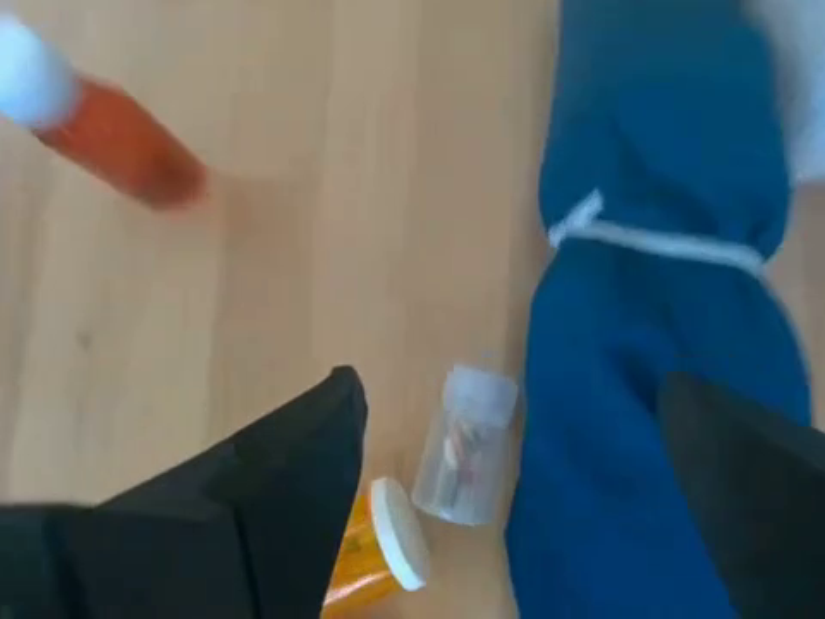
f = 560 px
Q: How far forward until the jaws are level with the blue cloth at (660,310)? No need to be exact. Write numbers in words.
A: three inches
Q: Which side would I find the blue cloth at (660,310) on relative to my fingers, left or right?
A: right
